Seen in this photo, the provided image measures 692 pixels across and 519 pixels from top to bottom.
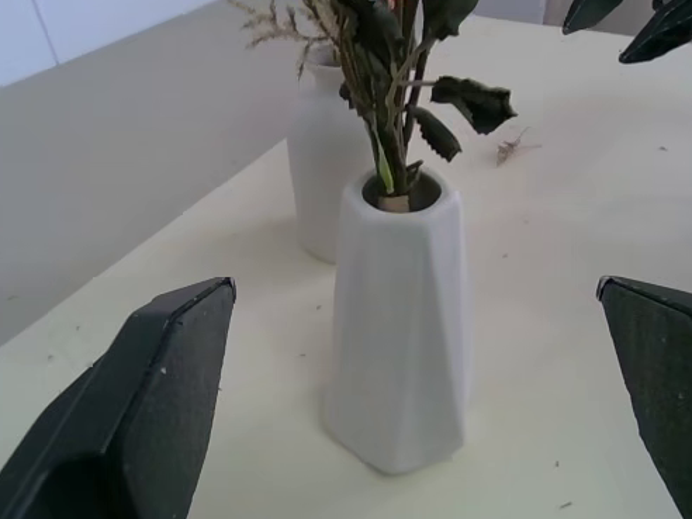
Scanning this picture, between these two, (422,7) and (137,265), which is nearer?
(422,7)

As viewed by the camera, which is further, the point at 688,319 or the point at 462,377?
the point at 462,377

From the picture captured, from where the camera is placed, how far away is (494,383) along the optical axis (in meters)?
0.302

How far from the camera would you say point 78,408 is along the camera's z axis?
0.209 feet

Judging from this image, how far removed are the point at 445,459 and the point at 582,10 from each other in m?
0.277

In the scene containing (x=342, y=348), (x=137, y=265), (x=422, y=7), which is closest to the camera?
(x=422, y=7)

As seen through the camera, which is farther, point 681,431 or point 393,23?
point 393,23

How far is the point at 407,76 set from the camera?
0.189 metres

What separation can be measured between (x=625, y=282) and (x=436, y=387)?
0.154 meters

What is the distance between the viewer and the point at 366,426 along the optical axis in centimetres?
25.6

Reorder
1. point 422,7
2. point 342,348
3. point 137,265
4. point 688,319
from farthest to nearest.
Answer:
point 137,265 → point 342,348 → point 422,7 → point 688,319

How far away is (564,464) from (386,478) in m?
0.087

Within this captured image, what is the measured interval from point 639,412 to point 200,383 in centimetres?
7.1

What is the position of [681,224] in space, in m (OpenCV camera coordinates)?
(0.247, -0.026, 0.398)

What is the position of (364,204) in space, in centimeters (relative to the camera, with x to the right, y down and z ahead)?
(0.7, -2.0, 20.5)

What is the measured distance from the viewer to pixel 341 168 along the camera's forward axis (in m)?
0.338

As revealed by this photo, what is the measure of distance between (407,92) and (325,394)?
176 mm

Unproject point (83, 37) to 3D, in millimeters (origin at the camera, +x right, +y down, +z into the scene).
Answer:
(-336, -286, 714)

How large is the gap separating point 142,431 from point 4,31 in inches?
28.75

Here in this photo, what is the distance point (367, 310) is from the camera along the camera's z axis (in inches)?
8.68

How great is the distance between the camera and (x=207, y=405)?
8.9 centimetres

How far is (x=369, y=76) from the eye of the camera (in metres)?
0.190

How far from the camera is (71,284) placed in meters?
0.388
